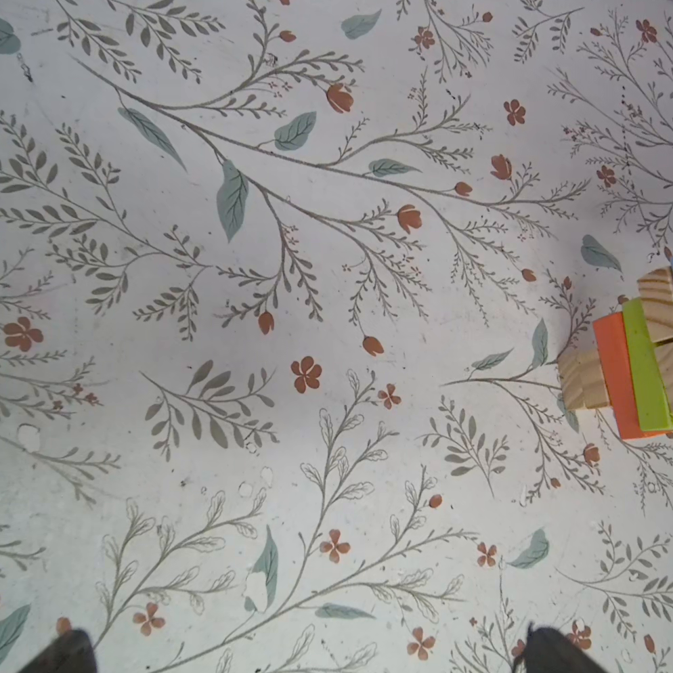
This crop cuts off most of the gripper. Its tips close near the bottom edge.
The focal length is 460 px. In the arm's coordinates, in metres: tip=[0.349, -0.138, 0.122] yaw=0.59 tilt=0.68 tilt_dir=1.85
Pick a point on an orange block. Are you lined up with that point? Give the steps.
Orange block: pixel (609, 328)
Going straight down, the gripper lands at: (250, 562)
Error right in the image ~ 0.177 m
Error up in the image ~ 0.105 m
Image right, in the arm's axes = (cos(yaw), sin(yaw)) = (cos(0.59), sin(0.59)) = (0.831, 0.556)
Image up, in the arm's axes = (-sin(yaw), cos(yaw)) = (-0.556, 0.831)
Move = error right * image right + error up * image up = 0.177 * (0.831, 0.556) + 0.105 * (-0.556, 0.831) = (0.089, 0.186) m
New position = tip + move = (0.349, -0.138) + (0.089, 0.186) = (0.438, 0.048) m
Length of the move = sqrt(0.089**2 + 0.186**2) = 0.206 m
Lined up (within 0.02 m)? 0.206 >= 0.02, so no
